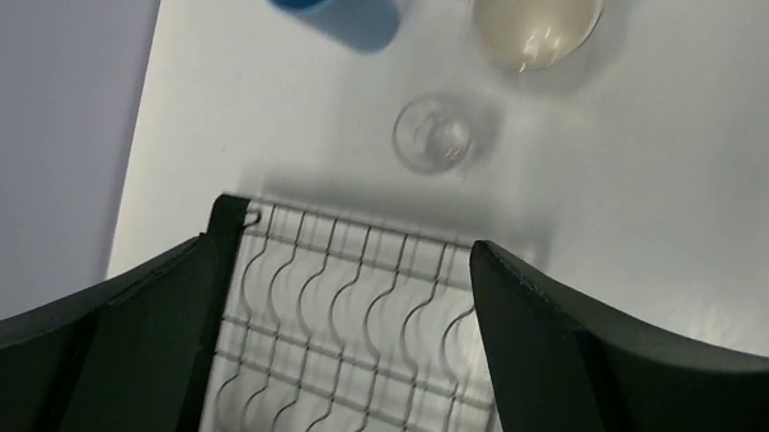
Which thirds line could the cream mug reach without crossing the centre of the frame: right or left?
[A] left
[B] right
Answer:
B
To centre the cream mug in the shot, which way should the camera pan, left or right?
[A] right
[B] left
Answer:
A
